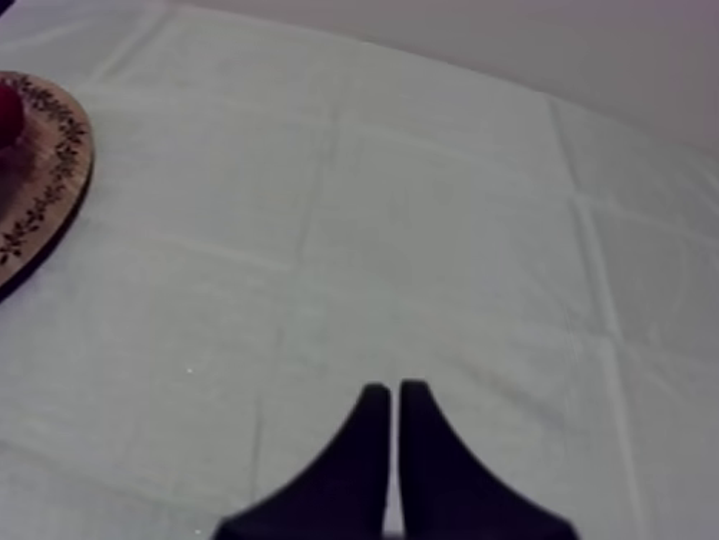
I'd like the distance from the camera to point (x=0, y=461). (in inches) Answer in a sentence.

The depth of point (x=0, y=461) is 8.9 inches.

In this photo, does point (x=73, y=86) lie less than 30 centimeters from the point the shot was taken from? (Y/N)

N

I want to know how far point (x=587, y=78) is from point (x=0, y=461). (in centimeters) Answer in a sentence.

The actual distance between point (x=587, y=78) and point (x=0, y=461) is close to 64.1 centimeters.

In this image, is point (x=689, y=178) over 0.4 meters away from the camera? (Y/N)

Y

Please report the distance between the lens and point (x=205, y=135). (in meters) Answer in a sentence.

The camera is separated from point (x=205, y=135) by 0.427 meters.

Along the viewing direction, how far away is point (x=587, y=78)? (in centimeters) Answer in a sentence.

The depth of point (x=587, y=78) is 57.2 centimeters.

